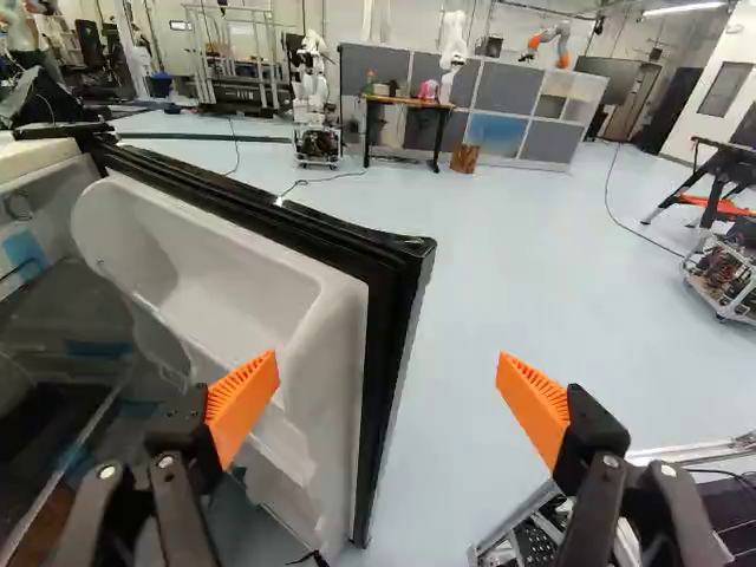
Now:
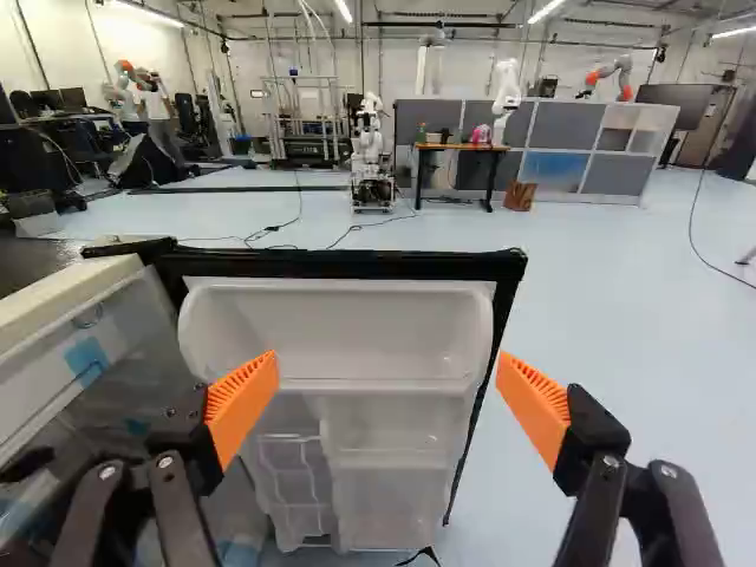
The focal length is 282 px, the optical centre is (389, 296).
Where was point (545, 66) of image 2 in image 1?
[493, 26]
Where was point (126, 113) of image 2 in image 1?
[15, 41]
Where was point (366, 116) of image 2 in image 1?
[308, 56]
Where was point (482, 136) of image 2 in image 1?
[430, 92]
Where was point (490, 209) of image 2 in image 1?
[437, 170]
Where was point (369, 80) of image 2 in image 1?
[310, 20]
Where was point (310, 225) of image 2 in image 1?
[250, 176]
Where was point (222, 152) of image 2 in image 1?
[137, 94]
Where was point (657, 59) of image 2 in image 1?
[595, 31]
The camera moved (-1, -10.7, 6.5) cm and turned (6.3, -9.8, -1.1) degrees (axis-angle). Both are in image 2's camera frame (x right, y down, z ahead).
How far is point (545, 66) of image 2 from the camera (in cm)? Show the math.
In image 1: (493, 26)
Lens distortion: too large to triangulate
Depth by eye ~ 631.9 cm
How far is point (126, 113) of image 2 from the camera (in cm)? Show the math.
In image 1: (15, 41)
Lens distortion: too large to triangulate
Depth by eye ~ 413.9 cm
